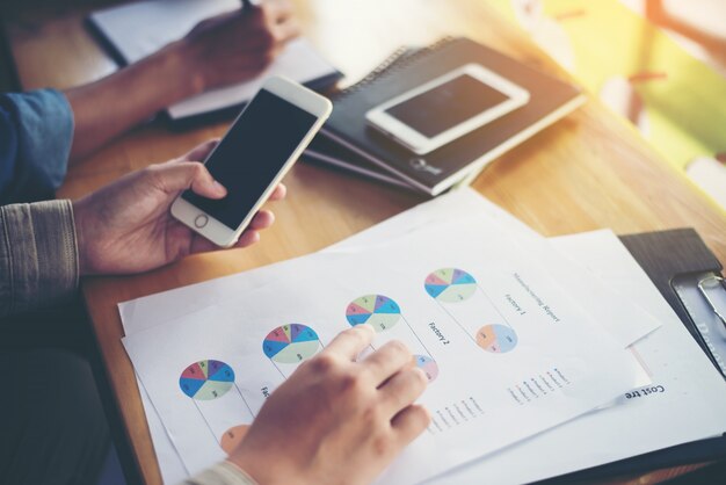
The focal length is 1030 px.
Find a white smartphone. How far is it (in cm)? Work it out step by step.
Pixel: (254, 158)
Opposite edges: (198, 232), (306, 88)
Apparent size = √((306 − 198)² + (232 − 88)²) = 180 px
Actual size ≈ 12.8 cm
Depth = focal length × actual size ÷ apparent size = 1030 × 12.8 ÷ 180 = 73.2 cm
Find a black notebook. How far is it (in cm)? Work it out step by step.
Pixel: (463, 147)
Opposite edges: (321, 131), (583, 96)
Apparent size = √((583 − 321)² + (131 − 96)²) = 264 px
Actual size ≈ 21.1 cm
Depth = focal length × actual size ÷ apparent size = 1030 × 21.1 ÷ 264 = 82.3 cm
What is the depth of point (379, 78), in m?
0.87
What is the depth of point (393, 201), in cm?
78.6
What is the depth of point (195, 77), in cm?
87.4
